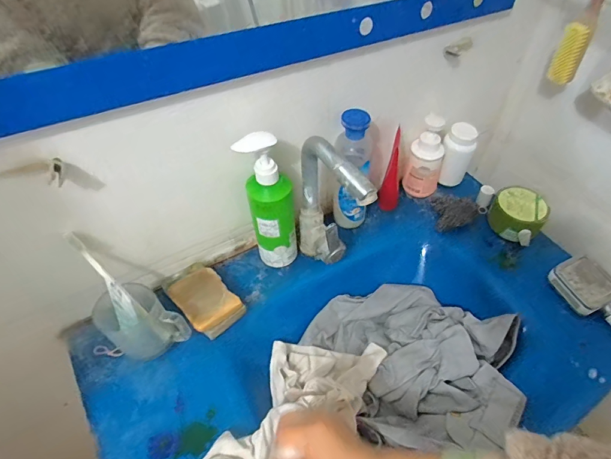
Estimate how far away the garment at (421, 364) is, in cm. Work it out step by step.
Edges: (300, 344), (517, 344)
Real span ≈ 36.1 cm
Span in pixels = 517 - 300 = 217 px
Focal length ≈ 370 px
Distance from the camera = focal length · real span / span in pixels = 370 · 36.1 / 217 = 61.6 cm
